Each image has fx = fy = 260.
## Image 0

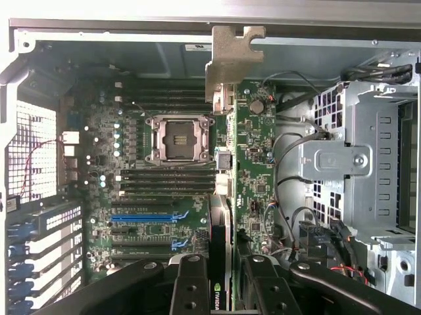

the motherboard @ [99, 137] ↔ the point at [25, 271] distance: 191 mm
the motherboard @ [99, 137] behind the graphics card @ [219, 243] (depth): 257 mm
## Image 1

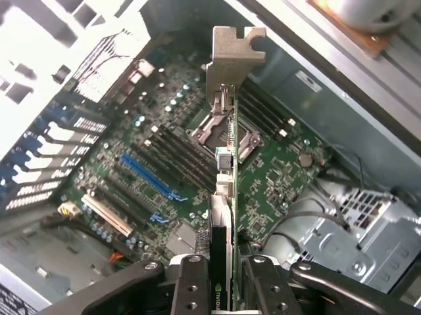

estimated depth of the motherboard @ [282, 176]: 391 mm
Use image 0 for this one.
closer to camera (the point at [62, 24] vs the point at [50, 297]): the point at [62, 24]
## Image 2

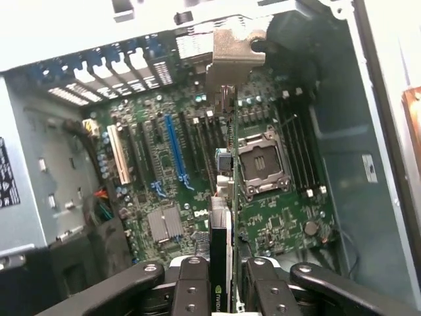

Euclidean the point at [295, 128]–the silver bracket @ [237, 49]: 297 mm
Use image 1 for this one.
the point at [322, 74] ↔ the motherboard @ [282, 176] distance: 185 mm
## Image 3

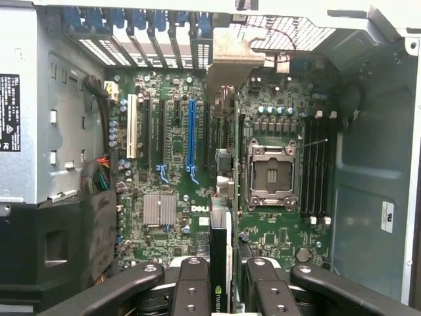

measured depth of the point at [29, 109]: 215 mm
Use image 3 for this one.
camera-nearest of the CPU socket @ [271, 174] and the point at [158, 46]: the point at [158, 46]
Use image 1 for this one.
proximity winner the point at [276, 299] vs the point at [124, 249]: the point at [276, 299]
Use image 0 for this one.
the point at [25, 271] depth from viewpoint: 267 mm
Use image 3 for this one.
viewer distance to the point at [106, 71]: 355 mm
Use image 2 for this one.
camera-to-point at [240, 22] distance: 290 mm
